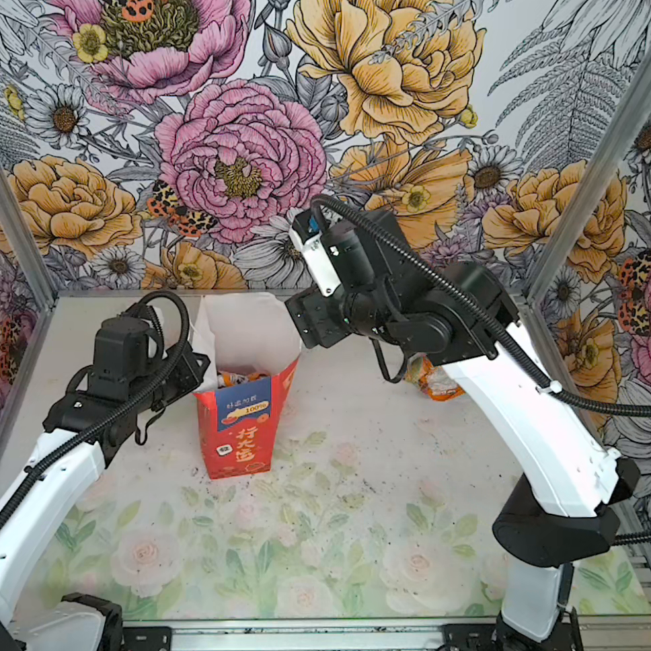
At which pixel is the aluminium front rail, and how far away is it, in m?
(392, 650), 0.770 m
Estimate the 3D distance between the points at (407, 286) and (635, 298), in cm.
73.7
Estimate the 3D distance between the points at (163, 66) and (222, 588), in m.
0.878
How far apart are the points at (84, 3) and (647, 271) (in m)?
1.055
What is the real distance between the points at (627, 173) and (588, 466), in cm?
77.6
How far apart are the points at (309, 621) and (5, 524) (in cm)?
52.7
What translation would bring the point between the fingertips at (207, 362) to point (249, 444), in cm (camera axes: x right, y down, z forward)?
6.4, 14.1, 5.4
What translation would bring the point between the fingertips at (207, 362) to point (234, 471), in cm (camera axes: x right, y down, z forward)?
3.5, 19.6, 9.8
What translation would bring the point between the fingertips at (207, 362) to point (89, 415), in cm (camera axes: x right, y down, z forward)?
-9.8, 4.7, -24.5
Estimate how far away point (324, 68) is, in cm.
88.6
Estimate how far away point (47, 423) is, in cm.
54.5
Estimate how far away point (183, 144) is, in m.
0.989
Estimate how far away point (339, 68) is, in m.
0.884
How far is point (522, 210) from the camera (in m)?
1.108
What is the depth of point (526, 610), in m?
0.619
